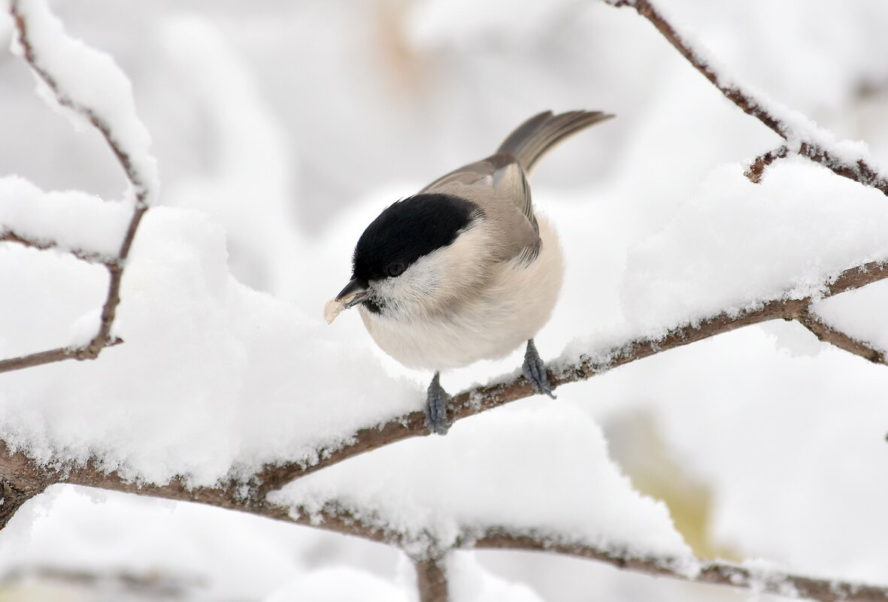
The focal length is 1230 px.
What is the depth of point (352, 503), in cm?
28.5
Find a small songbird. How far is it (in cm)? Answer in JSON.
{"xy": [465, 265], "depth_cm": 33.6}
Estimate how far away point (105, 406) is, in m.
0.260
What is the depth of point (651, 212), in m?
0.450
